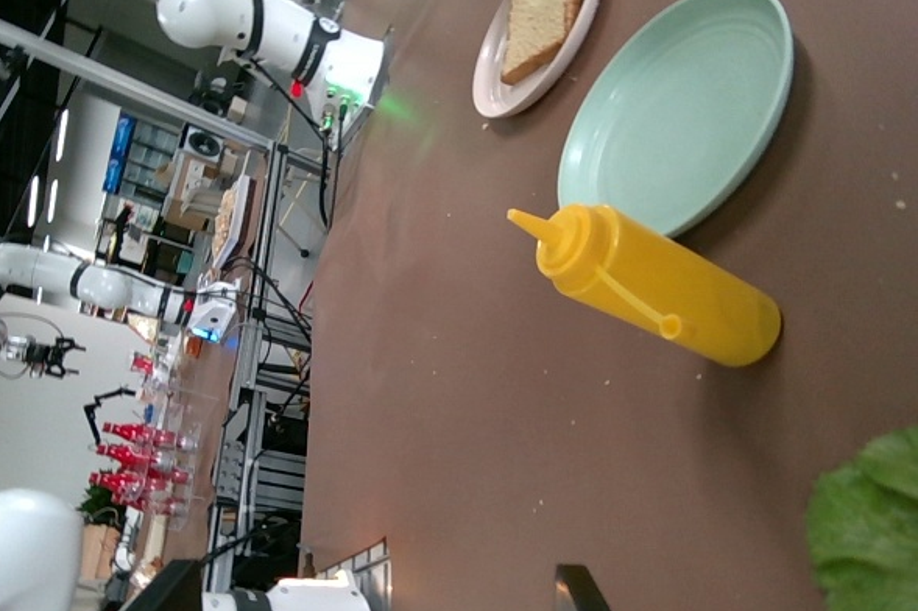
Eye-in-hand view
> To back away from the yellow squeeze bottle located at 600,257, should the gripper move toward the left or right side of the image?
left
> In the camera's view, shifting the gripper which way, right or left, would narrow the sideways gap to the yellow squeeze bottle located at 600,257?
right
